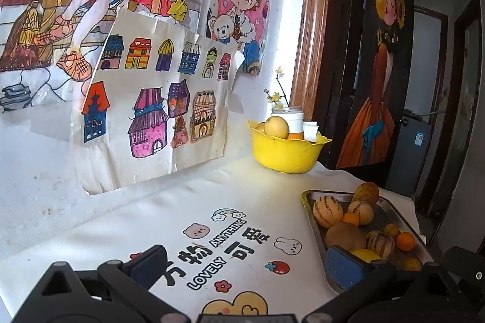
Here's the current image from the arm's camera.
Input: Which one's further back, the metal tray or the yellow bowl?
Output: the yellow bowl
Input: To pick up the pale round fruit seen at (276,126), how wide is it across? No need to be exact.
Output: approximately 2 inches
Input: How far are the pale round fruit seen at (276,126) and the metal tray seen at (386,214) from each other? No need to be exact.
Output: approximately 12 inches
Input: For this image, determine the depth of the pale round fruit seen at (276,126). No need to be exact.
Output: approximately 21 inches
